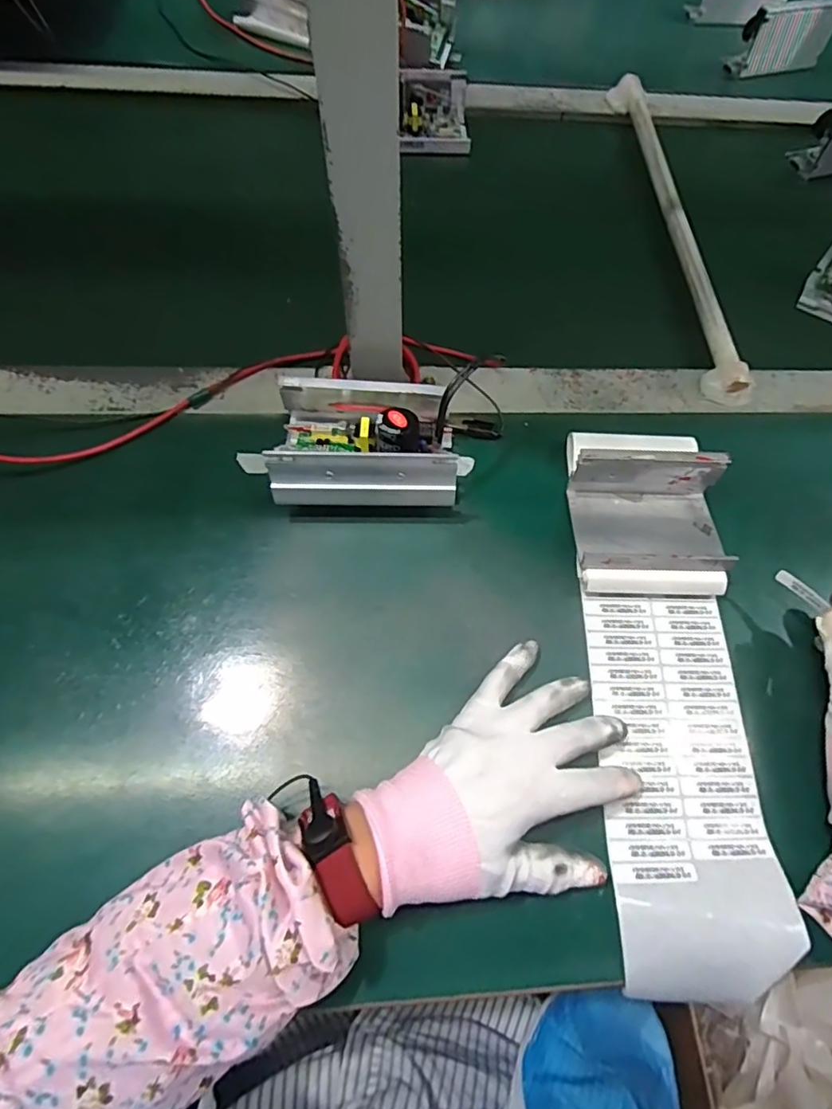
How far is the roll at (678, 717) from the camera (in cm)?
38.8
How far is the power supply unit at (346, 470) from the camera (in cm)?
43.9
